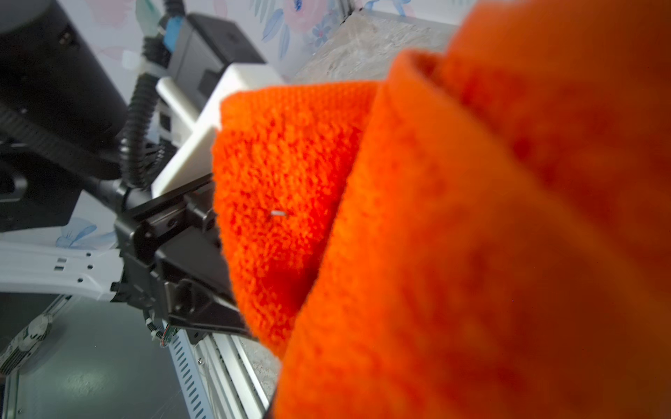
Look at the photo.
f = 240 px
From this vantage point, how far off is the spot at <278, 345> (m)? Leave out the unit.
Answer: 0.066
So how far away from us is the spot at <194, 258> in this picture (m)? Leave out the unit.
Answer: 0.118
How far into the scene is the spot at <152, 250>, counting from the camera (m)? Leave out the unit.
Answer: 0.127
